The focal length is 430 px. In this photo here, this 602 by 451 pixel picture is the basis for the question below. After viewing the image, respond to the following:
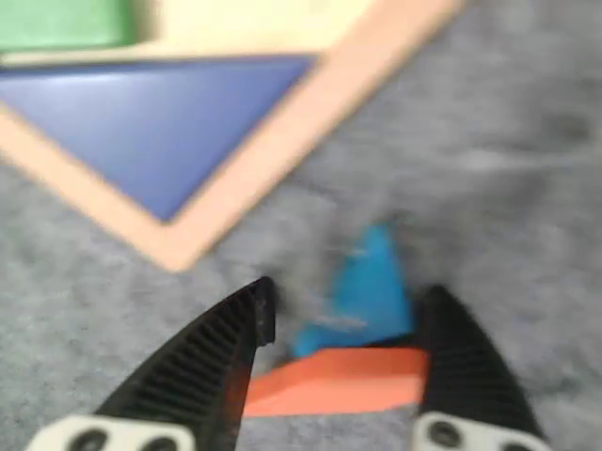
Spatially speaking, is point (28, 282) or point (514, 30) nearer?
point (514, 30)

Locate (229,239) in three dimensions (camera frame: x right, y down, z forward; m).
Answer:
(-0.017, 0.005, 0.109)

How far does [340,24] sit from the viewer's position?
8.2cm

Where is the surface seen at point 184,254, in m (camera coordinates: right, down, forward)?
(-0.028, 0.008, 0.109)

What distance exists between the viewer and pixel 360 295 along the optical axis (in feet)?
0.374

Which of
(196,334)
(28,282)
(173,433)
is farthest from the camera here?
(28,282)

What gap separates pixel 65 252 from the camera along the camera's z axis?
114mm

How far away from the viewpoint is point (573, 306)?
0.118 m

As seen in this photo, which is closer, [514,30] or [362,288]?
[514,30]

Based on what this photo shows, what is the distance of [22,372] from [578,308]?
171 mm

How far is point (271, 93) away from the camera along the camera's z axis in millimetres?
88

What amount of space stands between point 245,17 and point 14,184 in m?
0.071

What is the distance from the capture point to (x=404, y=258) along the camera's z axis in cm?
11.2

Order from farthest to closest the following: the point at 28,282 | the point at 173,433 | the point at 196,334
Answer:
the point at 28,282
the point at 196,334
the point at 173,433

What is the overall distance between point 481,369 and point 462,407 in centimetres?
1.3

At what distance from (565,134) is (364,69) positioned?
0.158ft

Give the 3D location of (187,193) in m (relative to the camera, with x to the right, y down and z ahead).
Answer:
(-0.026, -0.007, 0.100)

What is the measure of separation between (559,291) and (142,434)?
107 millimetres

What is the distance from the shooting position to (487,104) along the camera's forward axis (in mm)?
91

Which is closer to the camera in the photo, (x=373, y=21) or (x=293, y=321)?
(x=373, y=21)

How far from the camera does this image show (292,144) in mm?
92

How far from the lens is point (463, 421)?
0.075m

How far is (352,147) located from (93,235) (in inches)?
2.74
